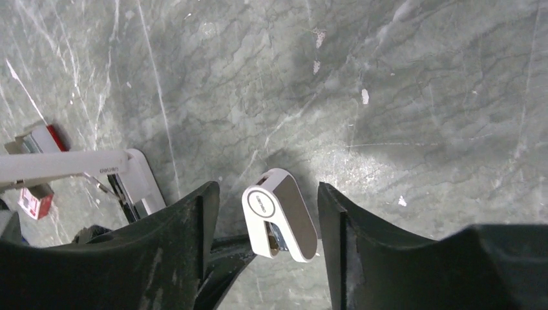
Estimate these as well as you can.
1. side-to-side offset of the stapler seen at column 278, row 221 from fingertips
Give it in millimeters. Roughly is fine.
The left/right displacement of the stapler seen at column 278, row 221 relative to the tool tip is 6 millimetres right.
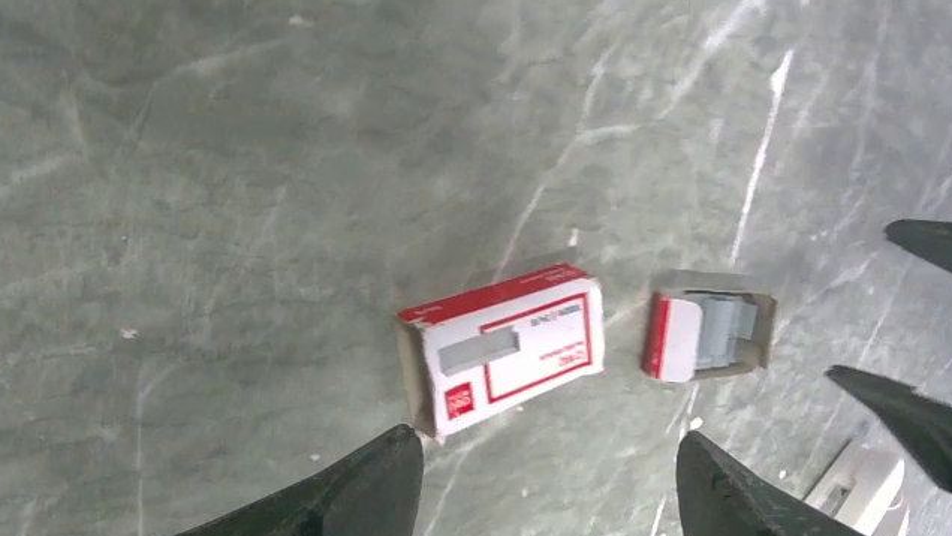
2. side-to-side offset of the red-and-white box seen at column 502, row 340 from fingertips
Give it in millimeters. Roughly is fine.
The left/right displacement of the red-and-white box seen at column 502, row 340 relative to the tool tip is 17 millimetres left.
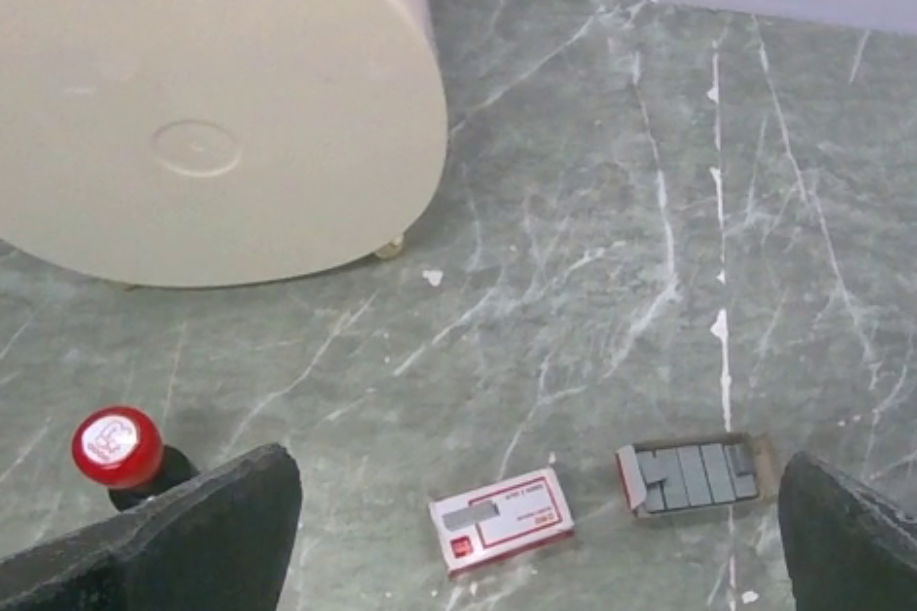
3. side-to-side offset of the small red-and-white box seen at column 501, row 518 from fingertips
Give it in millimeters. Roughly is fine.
The left/right displacement of the small red-and-white box relative to the tool tip is 31 millimetres left.
